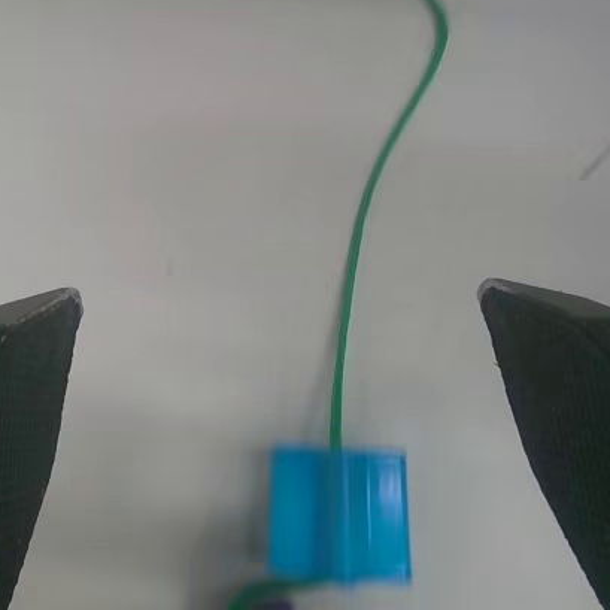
**Question:** Does the sky blue block stretch wider than 0.06 m?
A) No B) Yes
**Answer:** A

